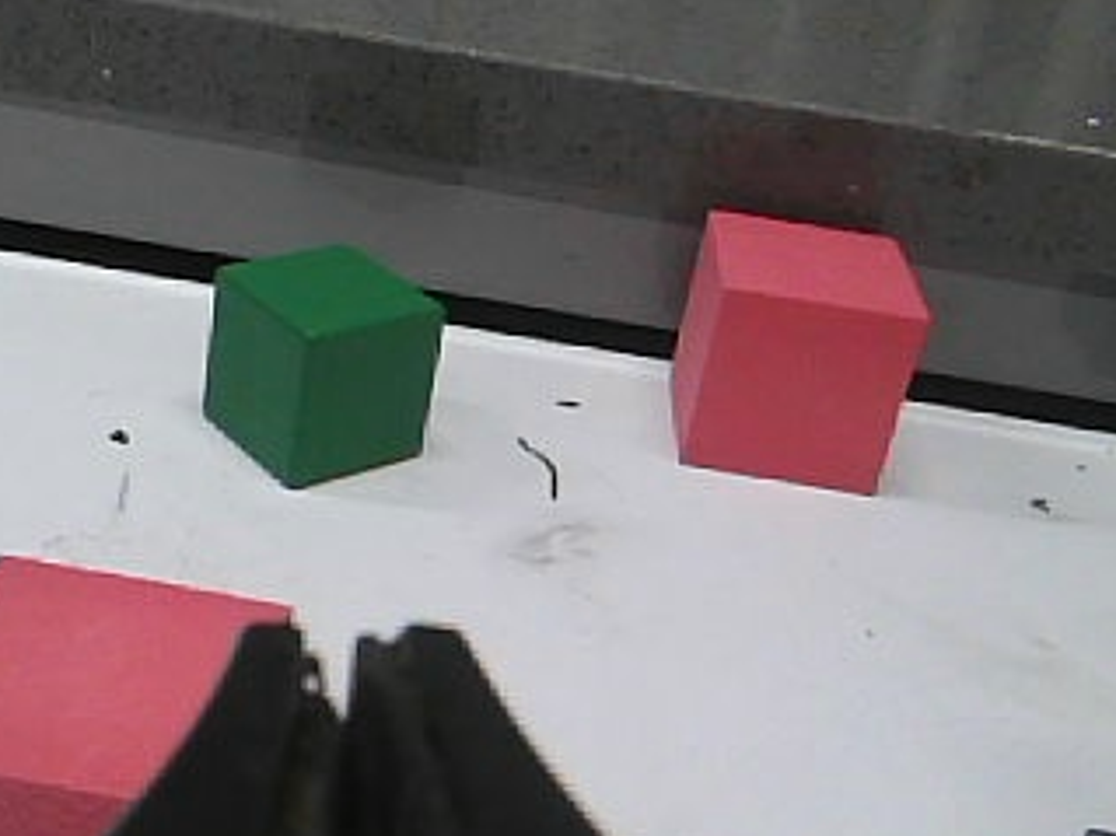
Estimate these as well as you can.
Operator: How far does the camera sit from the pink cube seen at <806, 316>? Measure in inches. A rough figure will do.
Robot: roughly 19 in
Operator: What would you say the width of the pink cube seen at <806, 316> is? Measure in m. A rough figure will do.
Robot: roughly 0.07 m
